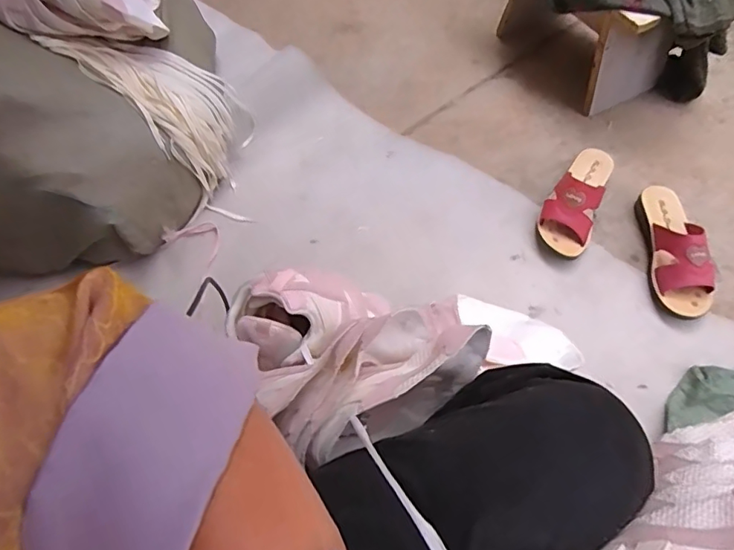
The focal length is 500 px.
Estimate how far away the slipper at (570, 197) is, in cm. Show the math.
Edge pixels: (595, 148), (558, 256)
Actual size across the line of sight ≈ 19.5 cm
Size in pixels = √((595 - 558)² + (256 - 148)²) = 114 px
Distance = focal length · actual size / size in pixels = 500 · 19.5 / 114 = 85.5 cm
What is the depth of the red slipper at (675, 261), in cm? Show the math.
Edge pixels: (664, 186), (690, 320)
Actual size across the line of sight ≈ 21.8 cm
Size in pixels = √((690 - 664)² + (320 - 186)²) = 136 px
Distance = focal length · actual size / size in pixels = 500 · 21.8 / 136 = 80.1 cm
